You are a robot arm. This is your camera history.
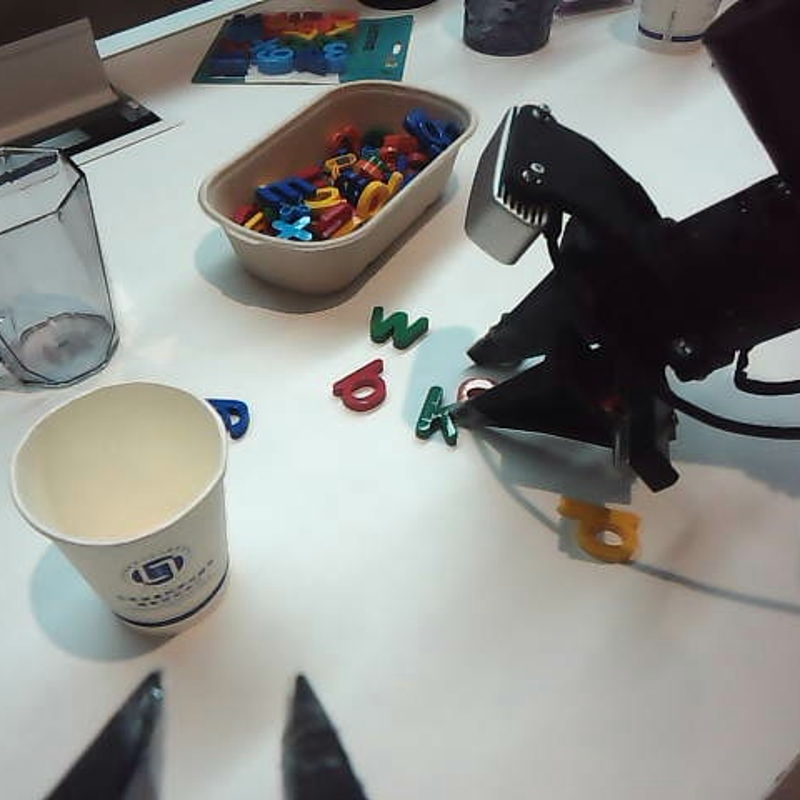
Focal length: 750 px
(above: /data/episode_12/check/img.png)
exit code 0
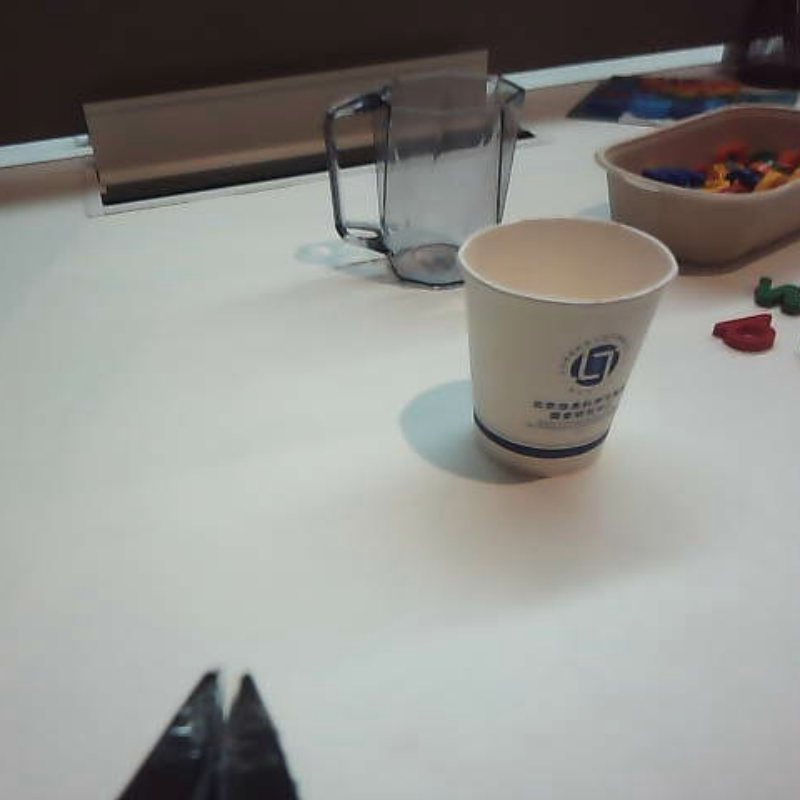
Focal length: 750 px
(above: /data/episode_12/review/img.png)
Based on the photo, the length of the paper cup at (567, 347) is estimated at 10.1 centimeters.
